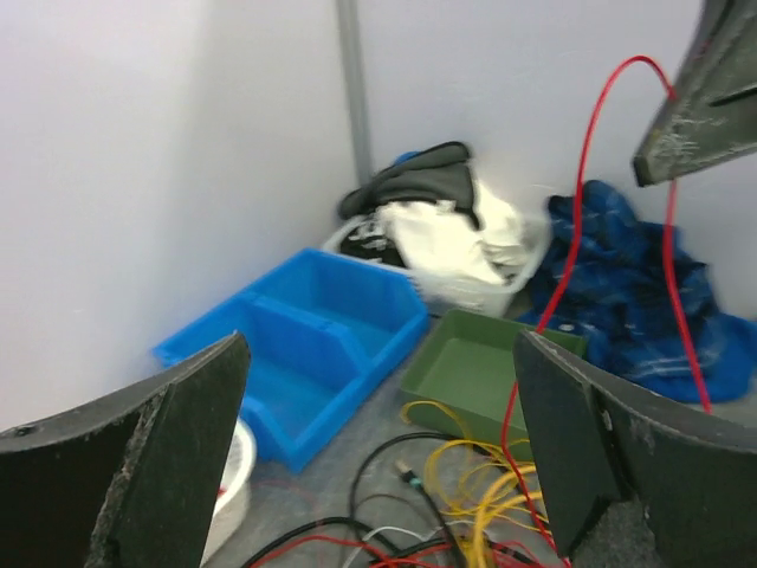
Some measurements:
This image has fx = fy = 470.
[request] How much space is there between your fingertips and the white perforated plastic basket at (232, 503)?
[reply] 15.7 in
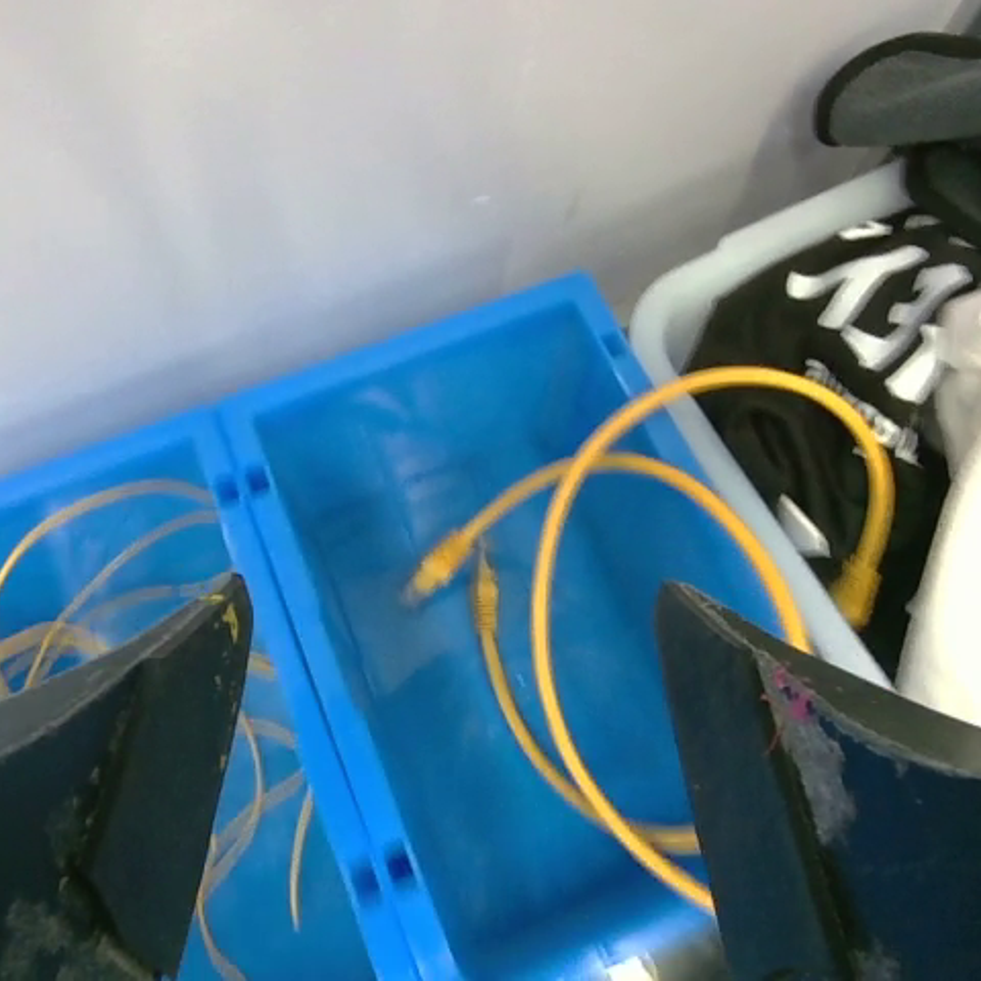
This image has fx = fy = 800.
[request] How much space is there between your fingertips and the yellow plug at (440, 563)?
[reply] 8.2 in
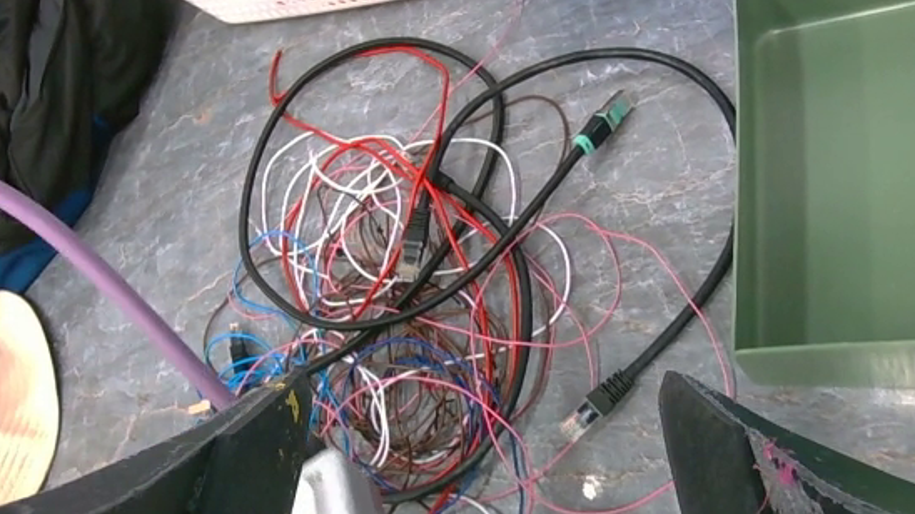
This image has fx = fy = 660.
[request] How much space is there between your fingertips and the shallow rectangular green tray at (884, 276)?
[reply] 8.9 in
